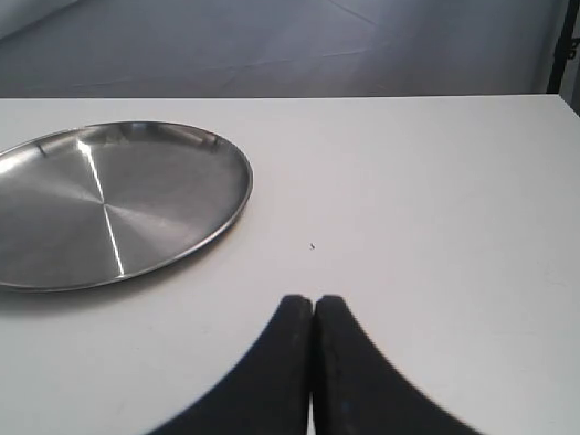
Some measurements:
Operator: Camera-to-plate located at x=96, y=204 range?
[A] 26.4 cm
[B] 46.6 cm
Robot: B
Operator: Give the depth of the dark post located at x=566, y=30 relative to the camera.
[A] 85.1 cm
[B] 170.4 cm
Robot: A
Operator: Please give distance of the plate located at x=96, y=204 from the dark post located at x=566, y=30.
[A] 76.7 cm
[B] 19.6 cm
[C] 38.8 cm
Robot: A
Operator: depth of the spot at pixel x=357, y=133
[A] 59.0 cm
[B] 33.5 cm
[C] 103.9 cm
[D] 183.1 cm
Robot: A
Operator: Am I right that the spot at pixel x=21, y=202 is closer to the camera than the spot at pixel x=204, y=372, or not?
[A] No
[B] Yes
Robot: A
